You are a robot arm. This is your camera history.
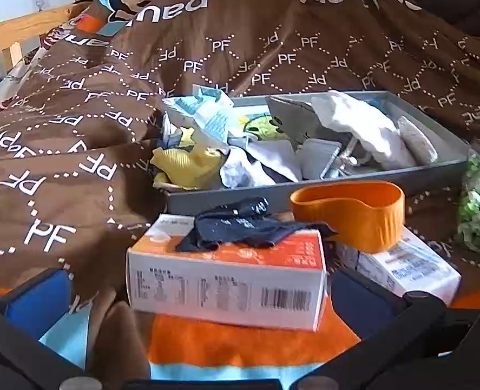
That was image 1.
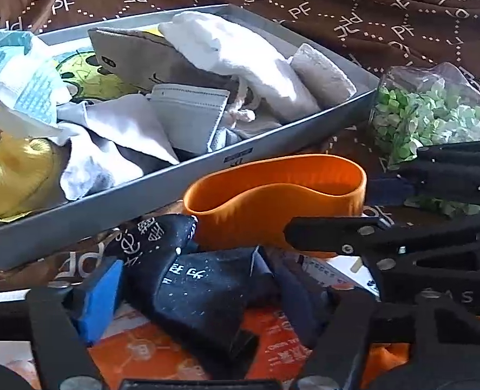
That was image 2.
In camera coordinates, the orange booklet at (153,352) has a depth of 5.1 inches.
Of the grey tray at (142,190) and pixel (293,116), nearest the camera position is the grey tray at (142,190).
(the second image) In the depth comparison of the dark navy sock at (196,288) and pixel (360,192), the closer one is the dark navy sock at (196,288).
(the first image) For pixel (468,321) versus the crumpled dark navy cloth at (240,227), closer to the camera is pixel (468,321).
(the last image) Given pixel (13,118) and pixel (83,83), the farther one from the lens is pixel (83,83).
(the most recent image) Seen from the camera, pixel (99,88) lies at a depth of 14.0 inches.
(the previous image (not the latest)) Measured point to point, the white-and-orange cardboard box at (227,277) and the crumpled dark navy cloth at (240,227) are 2.0 inches apart.
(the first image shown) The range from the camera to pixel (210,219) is 11.6 inches.
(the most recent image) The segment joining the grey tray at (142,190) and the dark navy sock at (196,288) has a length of 3.9 inches.
